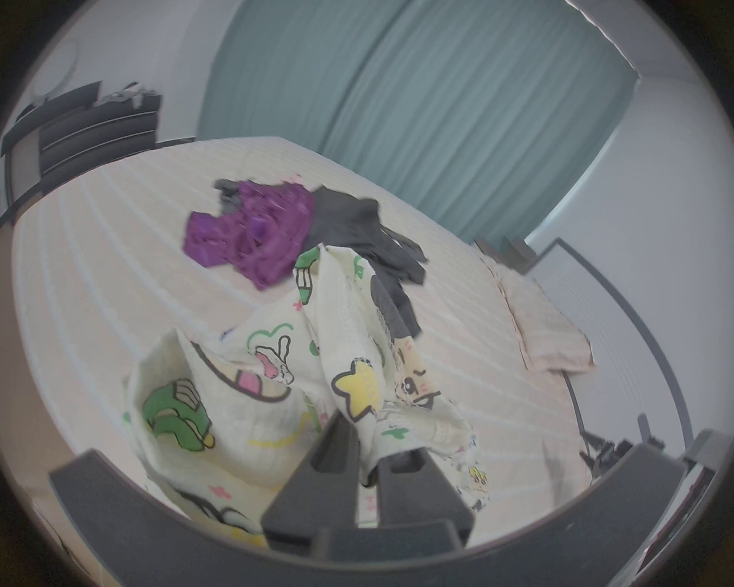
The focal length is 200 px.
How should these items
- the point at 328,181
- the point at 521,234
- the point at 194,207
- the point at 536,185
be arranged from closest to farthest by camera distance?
the point at 194,207, the point at 328,181, the point at 536,185, the point at 521,234

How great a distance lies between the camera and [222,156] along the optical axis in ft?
1.77

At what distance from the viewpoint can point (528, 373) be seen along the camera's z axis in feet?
1.66

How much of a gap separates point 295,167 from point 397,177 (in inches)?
34.22

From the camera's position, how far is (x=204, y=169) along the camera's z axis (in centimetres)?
44.0

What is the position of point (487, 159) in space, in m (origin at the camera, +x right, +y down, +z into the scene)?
(0.847, -0.944, 1.086)

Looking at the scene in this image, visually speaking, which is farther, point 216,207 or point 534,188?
point 534,188

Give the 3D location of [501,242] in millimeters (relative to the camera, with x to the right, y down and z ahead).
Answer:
(1161, -441, 1472)

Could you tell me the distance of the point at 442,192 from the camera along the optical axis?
1326 mm

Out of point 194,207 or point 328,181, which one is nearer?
point 194,207

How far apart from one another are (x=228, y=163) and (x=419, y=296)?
0.77 meters

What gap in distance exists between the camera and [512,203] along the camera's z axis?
1242mm

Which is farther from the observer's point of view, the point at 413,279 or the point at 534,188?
the point at 534,188

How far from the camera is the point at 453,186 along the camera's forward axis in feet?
4.19

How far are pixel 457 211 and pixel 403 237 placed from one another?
1.03 meters

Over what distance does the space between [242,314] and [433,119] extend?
1.56 meters

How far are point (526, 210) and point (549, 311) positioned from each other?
0.97 metres

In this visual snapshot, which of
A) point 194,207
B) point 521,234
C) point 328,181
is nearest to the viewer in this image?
point 194,207

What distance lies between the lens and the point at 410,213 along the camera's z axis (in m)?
1.01

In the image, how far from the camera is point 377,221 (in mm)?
437

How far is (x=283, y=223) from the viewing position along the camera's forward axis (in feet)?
1.02

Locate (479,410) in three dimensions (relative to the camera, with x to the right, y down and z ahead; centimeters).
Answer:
(22.6, 23.4, 32.9)

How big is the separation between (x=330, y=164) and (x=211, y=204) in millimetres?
867
